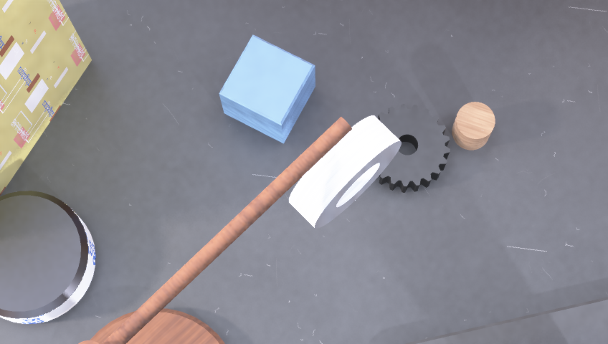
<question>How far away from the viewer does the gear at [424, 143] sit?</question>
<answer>82.0 centimetres</answer>
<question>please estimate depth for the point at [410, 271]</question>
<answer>81.7 centimetres</answer>
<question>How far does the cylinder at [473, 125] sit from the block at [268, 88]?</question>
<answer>14.0 centimetres</answer>
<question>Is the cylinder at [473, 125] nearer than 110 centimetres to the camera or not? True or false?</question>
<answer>true</answer>
